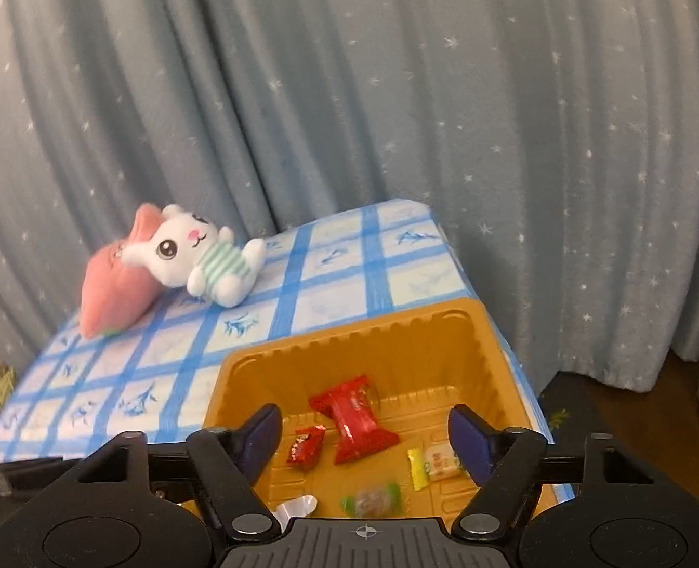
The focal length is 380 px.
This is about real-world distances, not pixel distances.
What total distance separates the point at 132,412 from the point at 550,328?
0.977 m

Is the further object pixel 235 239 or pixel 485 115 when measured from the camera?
pixel 235 239

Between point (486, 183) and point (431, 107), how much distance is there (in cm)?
17.9

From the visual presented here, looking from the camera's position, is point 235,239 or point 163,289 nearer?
point 163,289

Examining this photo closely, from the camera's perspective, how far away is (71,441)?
14.62 inches

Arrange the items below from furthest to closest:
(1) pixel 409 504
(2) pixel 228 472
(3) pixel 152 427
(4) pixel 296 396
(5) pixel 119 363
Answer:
(5) pixel 119 363 > (3) pixel 152 427 > (4) pixel 296 396 > (1) pixel 409 504 > (2) pixel 228 472

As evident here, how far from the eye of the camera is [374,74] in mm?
623

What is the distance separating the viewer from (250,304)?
509 millimetres

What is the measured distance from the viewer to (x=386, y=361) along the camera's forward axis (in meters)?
0.302

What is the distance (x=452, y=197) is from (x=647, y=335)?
695mm

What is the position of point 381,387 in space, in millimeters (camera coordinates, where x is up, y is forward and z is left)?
(-84, 308, -26)

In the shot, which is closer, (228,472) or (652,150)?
(228,472)

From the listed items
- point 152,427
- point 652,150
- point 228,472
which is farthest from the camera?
point 652,150

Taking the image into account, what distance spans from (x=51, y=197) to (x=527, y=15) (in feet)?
3.453

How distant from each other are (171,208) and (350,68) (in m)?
0.386

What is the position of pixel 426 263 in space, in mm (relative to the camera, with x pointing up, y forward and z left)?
(25, 466, -93)

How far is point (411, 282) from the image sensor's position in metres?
0.439

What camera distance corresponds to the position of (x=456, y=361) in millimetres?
292

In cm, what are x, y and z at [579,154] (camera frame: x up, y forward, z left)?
(29.8, 71.5, -49.8)

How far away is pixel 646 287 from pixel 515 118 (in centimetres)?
57.1

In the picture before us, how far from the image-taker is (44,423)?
1.374 feet

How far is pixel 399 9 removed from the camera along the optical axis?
547 mm

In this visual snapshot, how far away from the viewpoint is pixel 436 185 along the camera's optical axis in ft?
2.398
